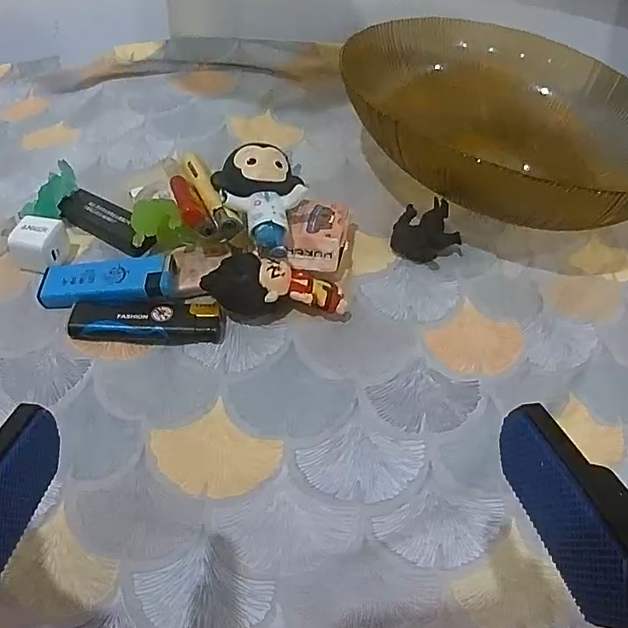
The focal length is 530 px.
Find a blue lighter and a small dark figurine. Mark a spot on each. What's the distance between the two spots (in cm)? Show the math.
Blue lighter: pixel (104, 283), depth ≈ 28.3 cm
Small dark figurine: pixel (426, 236), depth ≈ 29.4 cm
Offset across the image ≈ 18.4 cm
Depth offset = 29.4 - 28.3 = 1.1 cm
Total distance = sqrt(offset across the image^2 + depth offset^2) = sqrt(18.4^2 + 1.1^2) = 18.4 cm
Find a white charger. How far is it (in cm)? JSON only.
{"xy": [38, 240], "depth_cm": 30.4}
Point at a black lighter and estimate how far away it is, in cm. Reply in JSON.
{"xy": [147, 321], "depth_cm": 27.2}
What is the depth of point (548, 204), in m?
0.258
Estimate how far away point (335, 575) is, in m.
0.179
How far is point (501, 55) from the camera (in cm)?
41.4
